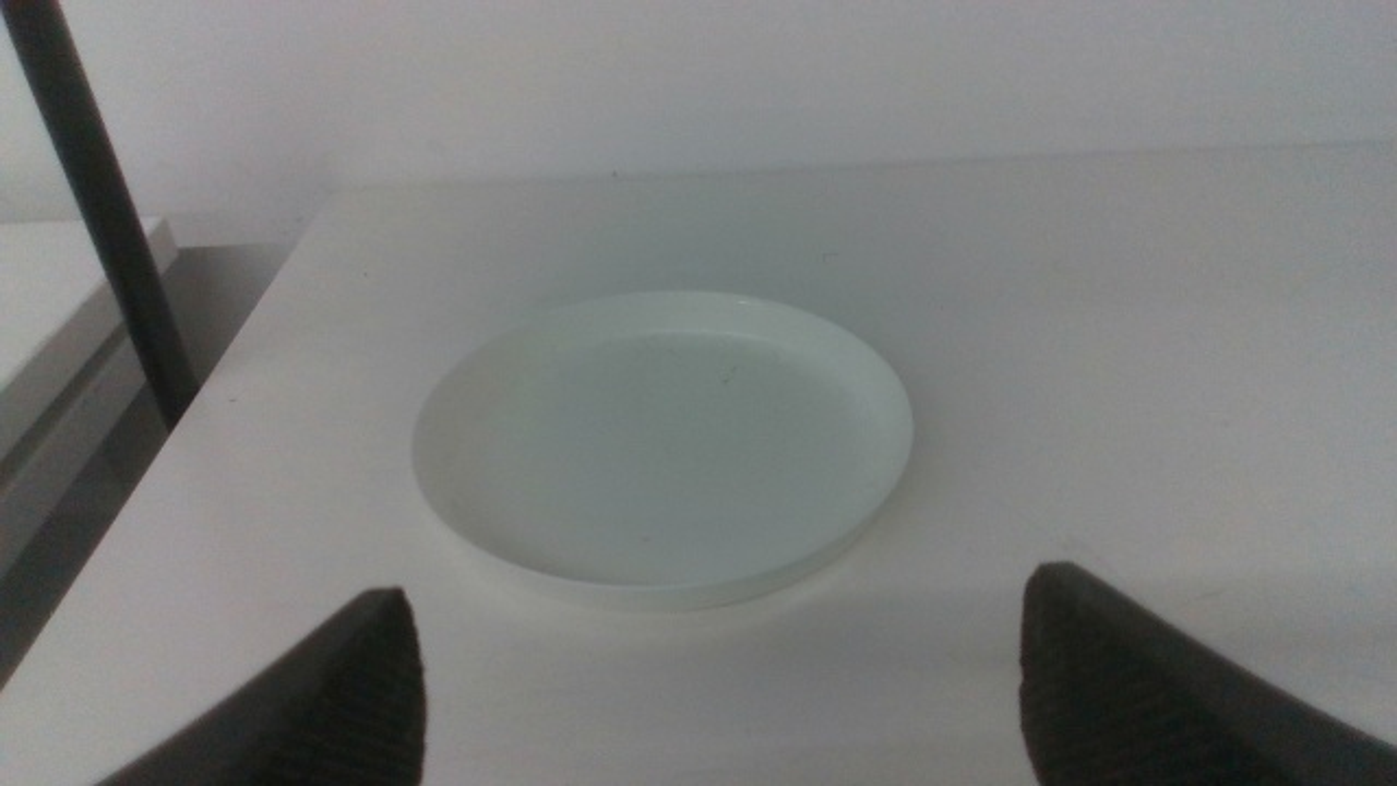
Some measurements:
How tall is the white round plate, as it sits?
Approximately 1.8 cm.
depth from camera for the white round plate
Approximately 38.5 cm.
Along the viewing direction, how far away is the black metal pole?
Approximately 35.3 cm.
